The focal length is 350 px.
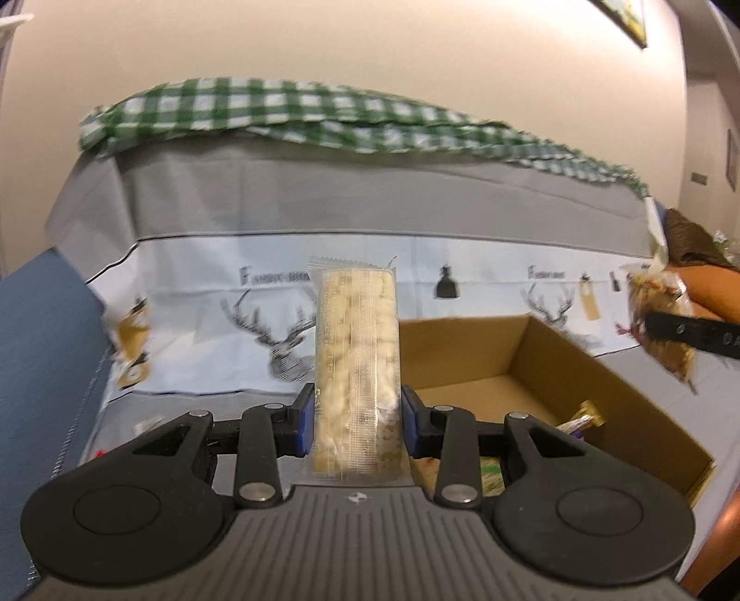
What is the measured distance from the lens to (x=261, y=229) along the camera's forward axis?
21.51 inches

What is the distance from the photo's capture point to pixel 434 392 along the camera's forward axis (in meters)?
0.45

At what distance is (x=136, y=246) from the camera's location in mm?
431

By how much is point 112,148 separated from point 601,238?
119.7cm

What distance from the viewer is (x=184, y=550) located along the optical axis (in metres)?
0.04

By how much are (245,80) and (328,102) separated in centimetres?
16.2

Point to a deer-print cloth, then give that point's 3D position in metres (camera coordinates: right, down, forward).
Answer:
(463, 296), at (0.208, -0.025, 0.675)

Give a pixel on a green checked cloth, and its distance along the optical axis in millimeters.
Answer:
(324, 116), 521 millimeters

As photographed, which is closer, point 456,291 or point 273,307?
point 273,307

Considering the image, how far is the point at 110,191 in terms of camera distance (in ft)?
1.33

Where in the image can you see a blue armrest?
[42,352]

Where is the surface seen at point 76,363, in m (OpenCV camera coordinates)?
(-0.334, 0.064, 0.299)

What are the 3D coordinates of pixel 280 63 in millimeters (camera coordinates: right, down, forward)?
(-173, -533, 591)

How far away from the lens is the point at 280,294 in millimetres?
573

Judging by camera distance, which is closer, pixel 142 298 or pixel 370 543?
pixel 370 543

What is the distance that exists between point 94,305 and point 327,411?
41.3 cm

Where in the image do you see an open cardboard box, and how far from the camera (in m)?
(555, 370), 0.411 m

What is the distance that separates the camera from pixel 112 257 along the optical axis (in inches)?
15.82

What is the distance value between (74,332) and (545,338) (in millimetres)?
613

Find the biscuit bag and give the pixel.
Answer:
(652, 299)

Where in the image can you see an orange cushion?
(712, 291)

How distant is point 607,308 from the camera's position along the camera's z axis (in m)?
0.78

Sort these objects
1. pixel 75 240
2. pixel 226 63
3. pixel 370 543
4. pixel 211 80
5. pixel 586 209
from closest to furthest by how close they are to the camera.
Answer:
pixel 370 543 → pixel 75 240 → pixel 211 80 → pixel 226 63 → pixel 586 209
